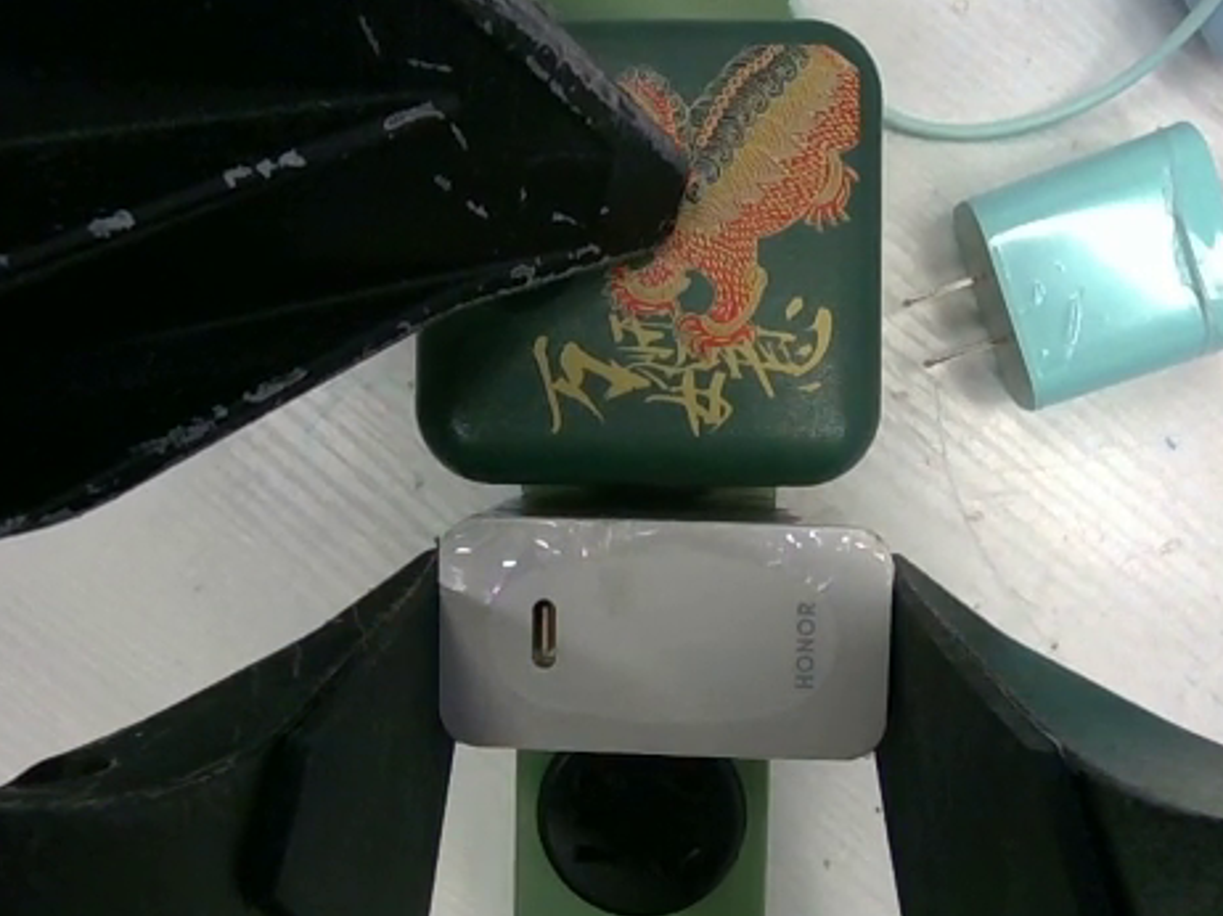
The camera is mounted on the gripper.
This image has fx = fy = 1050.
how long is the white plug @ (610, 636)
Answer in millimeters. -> ~53 mm
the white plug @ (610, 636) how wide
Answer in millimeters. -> ~27 mm
